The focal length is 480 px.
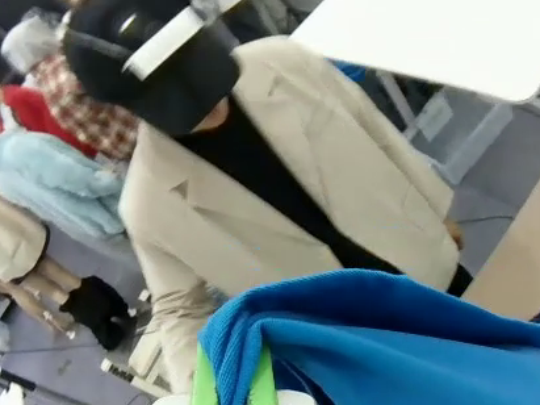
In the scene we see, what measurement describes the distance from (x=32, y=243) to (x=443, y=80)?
2363mm

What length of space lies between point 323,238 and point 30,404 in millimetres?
3531

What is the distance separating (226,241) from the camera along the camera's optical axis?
2.480ft

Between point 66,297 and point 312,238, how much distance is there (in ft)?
8.138

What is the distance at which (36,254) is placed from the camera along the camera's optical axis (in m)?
2.570

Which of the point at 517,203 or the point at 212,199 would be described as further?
the point at 517,203

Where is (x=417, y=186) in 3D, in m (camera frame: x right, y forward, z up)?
(0.304, 0.953, 0.036)

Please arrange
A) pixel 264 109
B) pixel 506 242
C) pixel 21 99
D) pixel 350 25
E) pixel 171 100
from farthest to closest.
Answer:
pixel 21 99 > pixel 350 25 > pixel 506 242 > pixel 264 109 > pixel 171 100

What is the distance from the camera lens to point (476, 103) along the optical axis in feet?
6.979

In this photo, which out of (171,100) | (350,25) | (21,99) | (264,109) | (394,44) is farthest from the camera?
(21,99)

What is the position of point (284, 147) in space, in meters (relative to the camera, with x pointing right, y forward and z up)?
(0.023, 0.750, 0.086)

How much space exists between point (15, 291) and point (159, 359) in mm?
1581

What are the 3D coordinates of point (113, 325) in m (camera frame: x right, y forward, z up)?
(-1.039, 2.977, -0.809)

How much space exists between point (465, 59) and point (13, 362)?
4388mm

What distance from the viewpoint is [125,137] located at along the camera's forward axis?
2.142 m

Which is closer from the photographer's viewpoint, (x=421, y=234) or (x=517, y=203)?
(x=421, y=234)

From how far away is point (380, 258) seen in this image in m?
0.899

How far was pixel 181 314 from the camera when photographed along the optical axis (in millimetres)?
795

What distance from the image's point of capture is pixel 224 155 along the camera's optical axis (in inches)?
29.19

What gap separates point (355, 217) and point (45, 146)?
1.299 m

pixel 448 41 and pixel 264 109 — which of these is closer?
pixel 264 109

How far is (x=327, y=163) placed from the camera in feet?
2.602

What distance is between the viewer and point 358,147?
2.691 ft
